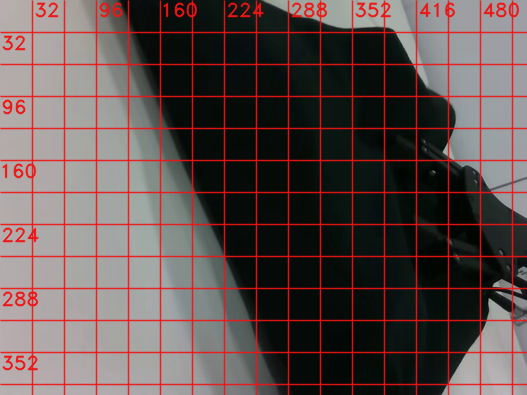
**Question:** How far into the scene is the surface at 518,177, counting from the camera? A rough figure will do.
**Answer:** It's 83 centimeters away.

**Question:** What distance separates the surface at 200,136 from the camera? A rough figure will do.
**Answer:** The depth is 20 centimeters.

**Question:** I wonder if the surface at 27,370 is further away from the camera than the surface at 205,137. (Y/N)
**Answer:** N

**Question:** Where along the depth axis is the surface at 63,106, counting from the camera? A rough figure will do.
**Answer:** 15 centimeters or so.

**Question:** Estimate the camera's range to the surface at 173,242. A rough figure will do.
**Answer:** It's about 17 centimeters away.

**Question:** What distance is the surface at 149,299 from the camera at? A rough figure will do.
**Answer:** Looks like 16 centimeters.

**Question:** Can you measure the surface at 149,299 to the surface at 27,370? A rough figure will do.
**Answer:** I get 5 centimeters.

